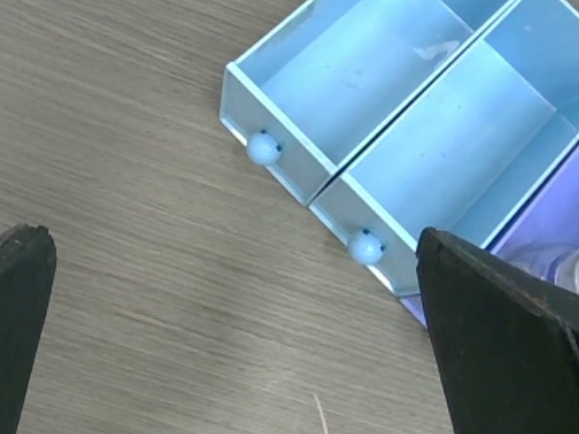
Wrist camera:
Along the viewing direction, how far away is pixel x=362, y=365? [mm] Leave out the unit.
362
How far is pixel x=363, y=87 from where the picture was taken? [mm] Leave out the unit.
388
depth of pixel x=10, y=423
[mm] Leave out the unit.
123
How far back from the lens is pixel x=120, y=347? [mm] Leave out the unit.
339
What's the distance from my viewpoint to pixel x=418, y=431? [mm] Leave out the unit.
362
